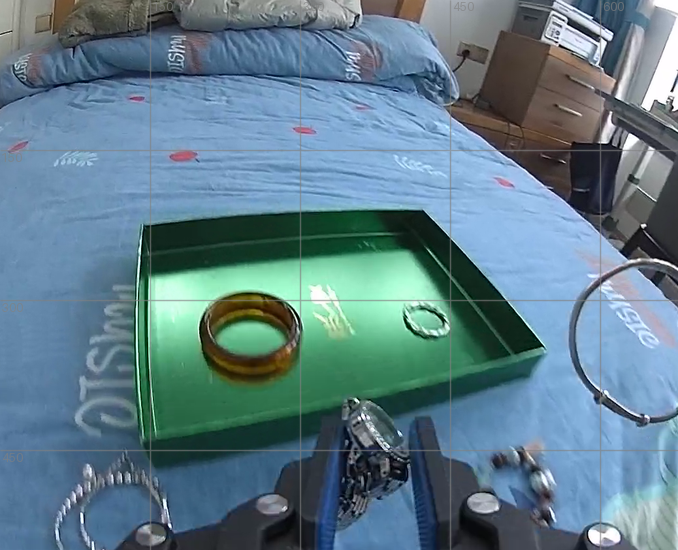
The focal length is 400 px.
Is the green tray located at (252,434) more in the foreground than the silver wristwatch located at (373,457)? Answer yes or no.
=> no
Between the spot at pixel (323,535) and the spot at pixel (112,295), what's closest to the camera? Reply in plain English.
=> That's the spot at pixel (323,535).
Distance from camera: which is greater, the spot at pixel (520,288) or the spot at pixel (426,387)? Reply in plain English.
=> It would be the spot at pixel (520,288).
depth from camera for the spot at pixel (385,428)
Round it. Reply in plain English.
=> 11cm or so.
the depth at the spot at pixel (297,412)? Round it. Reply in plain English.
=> Roughly 21cm.
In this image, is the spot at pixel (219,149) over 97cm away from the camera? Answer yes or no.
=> no
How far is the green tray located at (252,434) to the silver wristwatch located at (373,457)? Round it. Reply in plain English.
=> Close to 13cm.
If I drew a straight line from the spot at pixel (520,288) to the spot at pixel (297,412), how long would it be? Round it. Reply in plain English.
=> Somewhere around 31cm.
